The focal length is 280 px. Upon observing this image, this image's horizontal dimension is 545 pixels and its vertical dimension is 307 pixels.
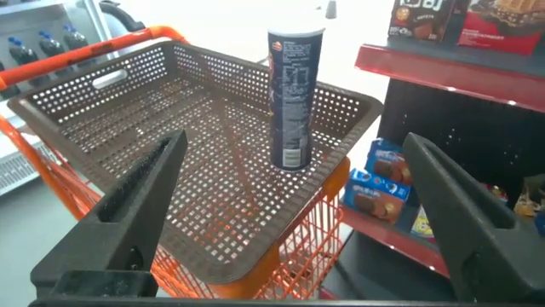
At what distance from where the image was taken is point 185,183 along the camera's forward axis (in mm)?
418

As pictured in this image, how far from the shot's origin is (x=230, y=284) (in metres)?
0.24

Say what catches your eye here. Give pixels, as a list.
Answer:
- chip can [294,98]
- basket [127,111]

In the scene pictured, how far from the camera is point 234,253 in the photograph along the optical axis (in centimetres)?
33.1
